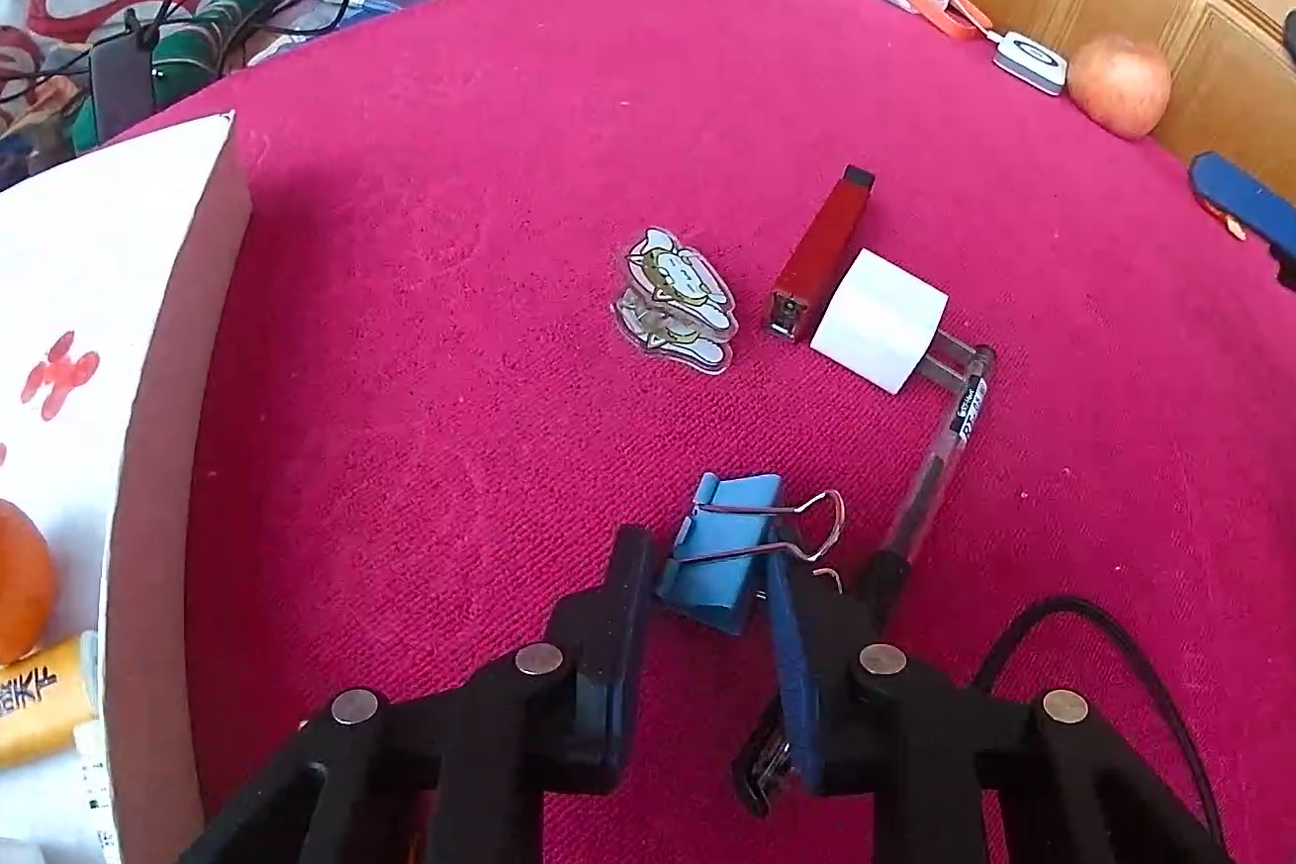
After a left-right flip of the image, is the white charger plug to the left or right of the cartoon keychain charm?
left
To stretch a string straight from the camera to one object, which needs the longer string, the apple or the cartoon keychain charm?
the apple
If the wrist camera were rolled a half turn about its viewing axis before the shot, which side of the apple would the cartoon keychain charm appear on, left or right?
right
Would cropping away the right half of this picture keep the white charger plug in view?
no
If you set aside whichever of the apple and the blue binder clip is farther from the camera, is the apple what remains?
no
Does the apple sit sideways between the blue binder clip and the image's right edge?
yes
